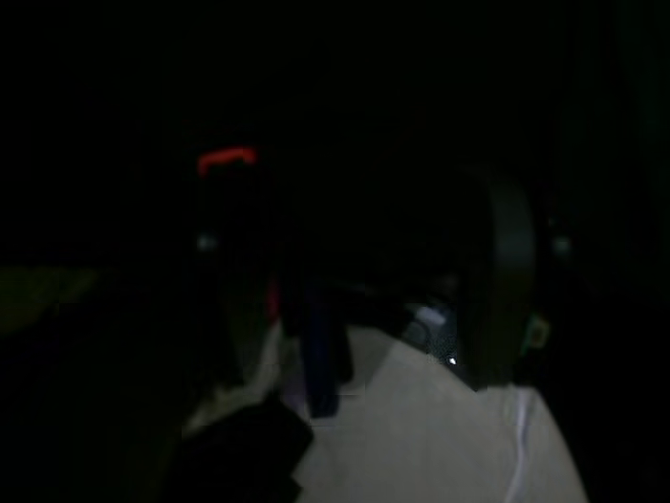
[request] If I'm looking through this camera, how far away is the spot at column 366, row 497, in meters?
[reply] The camera is 1.261 meters from the spot at column 366, row 497.
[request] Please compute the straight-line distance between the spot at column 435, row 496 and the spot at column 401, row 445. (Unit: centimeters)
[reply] About 14.0 centimeters apart.
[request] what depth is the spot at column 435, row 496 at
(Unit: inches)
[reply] The spot at column 435, row 496 sits about 47.1 inches away.
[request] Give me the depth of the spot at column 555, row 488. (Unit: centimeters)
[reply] Roughly 108.5 centimeters.
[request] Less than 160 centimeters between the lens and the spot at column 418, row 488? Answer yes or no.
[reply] Yes.
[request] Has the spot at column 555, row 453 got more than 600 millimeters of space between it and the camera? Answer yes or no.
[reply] Yes.
